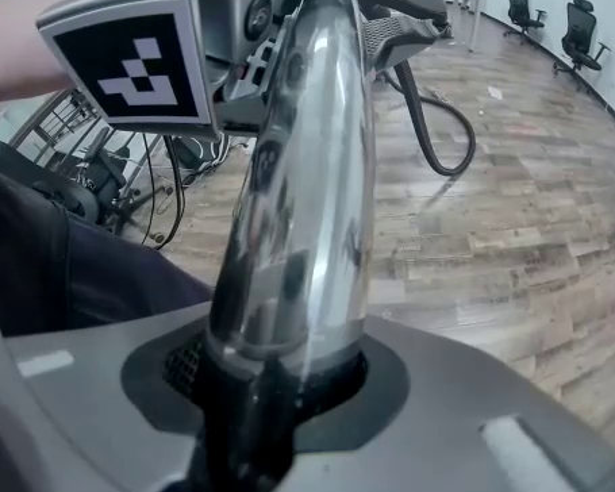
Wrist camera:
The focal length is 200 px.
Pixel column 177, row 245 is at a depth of 1033 mm.
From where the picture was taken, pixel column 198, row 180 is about 1202 mm away.
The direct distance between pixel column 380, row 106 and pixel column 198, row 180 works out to 1412 mm.
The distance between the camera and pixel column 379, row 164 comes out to 1071 mm.
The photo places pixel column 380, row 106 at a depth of 1252 mm.
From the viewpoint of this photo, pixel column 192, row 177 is 1202 mm away.
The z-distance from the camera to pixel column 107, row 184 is 699 mm.
